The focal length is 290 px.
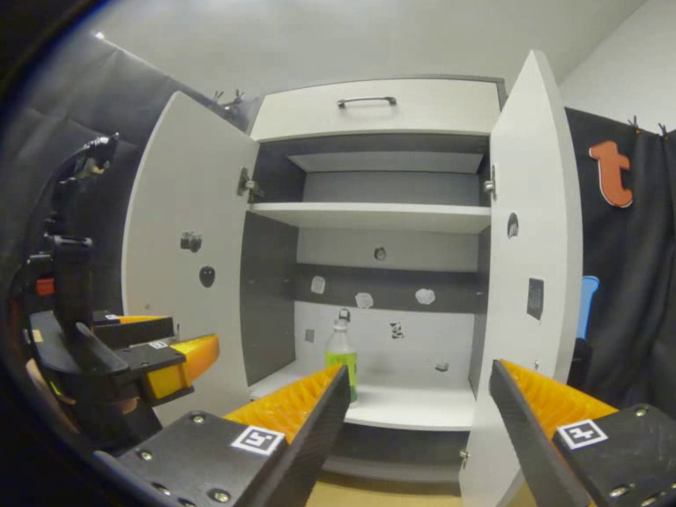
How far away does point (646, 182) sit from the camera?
0.492m

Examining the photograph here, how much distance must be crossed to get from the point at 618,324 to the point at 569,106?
171.9 cm

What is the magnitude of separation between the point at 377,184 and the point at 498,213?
409 millimetres

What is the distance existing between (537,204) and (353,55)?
2.122m

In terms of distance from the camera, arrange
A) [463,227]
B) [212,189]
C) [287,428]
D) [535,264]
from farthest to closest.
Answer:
[463,227]
[212,189]
[535,264]
[287,428]

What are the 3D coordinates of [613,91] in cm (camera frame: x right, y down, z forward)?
(139.7, -105.7, 70.9)

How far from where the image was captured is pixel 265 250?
0.623 meters

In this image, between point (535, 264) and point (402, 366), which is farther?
point (402, 366)

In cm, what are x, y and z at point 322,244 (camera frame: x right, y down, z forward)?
(-4.3, -2.6, 75.0)

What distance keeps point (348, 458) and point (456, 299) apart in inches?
21.25

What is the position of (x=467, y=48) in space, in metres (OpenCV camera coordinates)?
(0.748, -1.628, 1.297)

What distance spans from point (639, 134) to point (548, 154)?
3.520ft

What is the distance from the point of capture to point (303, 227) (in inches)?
30.16

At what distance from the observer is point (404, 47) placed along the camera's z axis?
4.732 ft

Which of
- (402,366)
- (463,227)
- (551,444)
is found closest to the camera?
(551,444)

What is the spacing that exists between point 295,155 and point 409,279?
43.7 cm

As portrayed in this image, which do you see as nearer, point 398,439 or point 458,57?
point 398,439

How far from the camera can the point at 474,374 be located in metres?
0.510

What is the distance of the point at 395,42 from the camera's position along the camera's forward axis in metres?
1.412

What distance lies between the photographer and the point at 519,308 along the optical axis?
0.228 metres

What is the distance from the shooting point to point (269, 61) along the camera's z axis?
1.688m

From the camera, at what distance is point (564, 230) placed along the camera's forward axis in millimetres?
144
